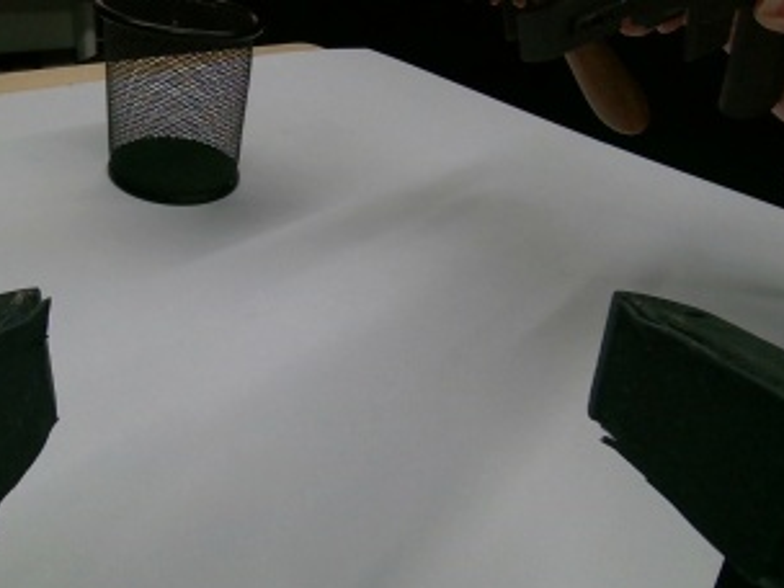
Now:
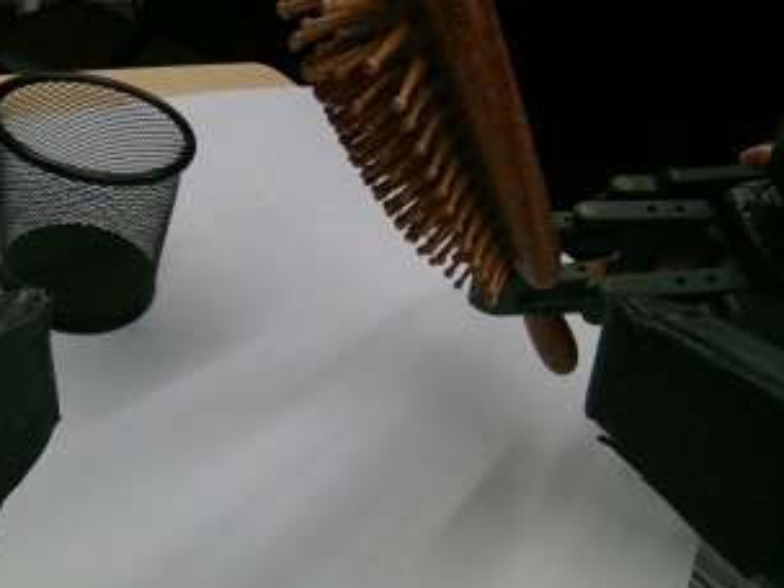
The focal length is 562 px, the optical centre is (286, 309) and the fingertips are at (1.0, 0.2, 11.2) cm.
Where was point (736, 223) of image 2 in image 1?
out of view
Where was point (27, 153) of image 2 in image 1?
[128, 21]
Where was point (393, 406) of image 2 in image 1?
[455, 245]
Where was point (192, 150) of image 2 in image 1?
[262, 24]
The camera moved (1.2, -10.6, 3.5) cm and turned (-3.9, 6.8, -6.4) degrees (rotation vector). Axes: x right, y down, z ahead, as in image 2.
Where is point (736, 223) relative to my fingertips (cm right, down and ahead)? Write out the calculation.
Match in image 1: out of view, so can't triangulate
Depth by eye ≈ 20.6 cm
Right of the camera ≈ 16.7 cm
Down from the camera ≈ -3.2 cm
From the fingertips = (right, down, depth) - fingertips = (16.7, -3.2, 20.6) - (1.0, 0.2, 11.2) = (15.7, -3.4, 9.4) cm
Between the fingers? no
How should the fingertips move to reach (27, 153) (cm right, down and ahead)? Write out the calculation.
Match in image 1: (128, 21)
Lens distortion: small
With the camera's turn undone = (128, 21) rotated by (3.9, -6.8, 6.4) degrees = (84, -63)
Disparity in y = -63 - 153 = -216 px
Pixels from centre = -63 - 309 = -372 px
Depth = (focal length * move down - pixels from centre * move ahead) / disparity = (562 * (-10.6) - (-372) * 3.5) / (-216) = (-5957.2 - (-1302)) / (-216) = -4655.2 / (-216) = 21.6 cm
Right of the camera = (x - centre x) * depth / focal length = (27 - 286) * 21.6 / 562 = -10.0 cm
Down from the camera = (y - centre y) * depth / focal length = (153 - 309) * 21.6 / 562 = -6.0 cm
From the fingertips = (right, down, depth) - fingertips = (-10.0, -6.0, 21.6) - (1.0, 0.2, 11.2) = (-11.0, -6.2, 10.4) cm
Between the fingers? no
